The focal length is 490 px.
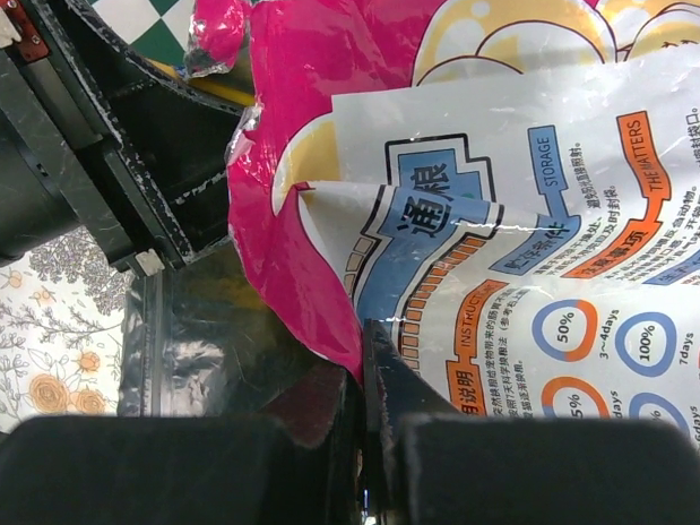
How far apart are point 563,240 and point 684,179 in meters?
0.040

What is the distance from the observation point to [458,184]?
5.66 inches

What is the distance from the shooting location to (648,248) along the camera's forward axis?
0.496ft

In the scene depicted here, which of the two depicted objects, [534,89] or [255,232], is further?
[534,89]

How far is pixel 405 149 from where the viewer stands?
145mm

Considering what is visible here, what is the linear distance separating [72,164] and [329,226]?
0.290 feet

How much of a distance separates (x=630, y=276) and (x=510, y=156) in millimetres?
59

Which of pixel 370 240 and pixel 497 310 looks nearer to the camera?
pixel 370 240

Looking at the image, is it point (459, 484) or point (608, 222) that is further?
point (608, 222)

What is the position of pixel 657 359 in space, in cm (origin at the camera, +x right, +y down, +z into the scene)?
(10.6, 3.3, 16.3)

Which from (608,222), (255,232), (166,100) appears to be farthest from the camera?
(166,100)

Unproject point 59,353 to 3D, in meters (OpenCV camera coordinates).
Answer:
(-0.253, 0.079, 0.429)

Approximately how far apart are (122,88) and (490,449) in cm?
17.2

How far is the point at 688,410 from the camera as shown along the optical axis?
16.2cm

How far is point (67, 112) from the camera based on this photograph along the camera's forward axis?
6.21 inches

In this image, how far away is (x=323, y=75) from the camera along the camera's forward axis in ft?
0.483

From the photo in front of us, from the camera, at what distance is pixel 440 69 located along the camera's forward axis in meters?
0.151

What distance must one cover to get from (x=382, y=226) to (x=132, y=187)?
0.089 metres

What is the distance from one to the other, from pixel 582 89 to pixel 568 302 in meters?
0.068

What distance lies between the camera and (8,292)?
427 millimetres

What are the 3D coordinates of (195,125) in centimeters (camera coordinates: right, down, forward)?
(-5.7, -5.0, 18.2)

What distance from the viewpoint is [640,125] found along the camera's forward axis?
14.5 centimetres

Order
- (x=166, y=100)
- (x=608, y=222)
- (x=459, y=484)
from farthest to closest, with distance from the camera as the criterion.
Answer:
(x=166, y=100) → (x=608, y=222) → (x=459, y=484)
